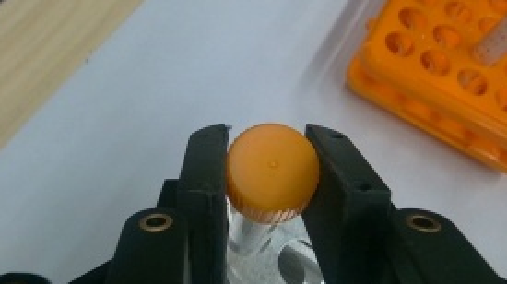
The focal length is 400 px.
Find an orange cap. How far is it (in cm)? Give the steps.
Position in the image: (273, 157)
Opposite edges: (272, 124), (272, 222)
Apparent size = 222 - 124 = 98 px
Actual size ≈ 2.2 cm
Distance from the camera = focal length × actual size / apparent size = 400 × 2.2 / 98 = 9.0 cm
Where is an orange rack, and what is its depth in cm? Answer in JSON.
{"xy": [504, 109], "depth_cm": 22.5}
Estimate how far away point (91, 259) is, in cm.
21.3
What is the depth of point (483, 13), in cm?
24.2
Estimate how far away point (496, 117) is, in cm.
21.2
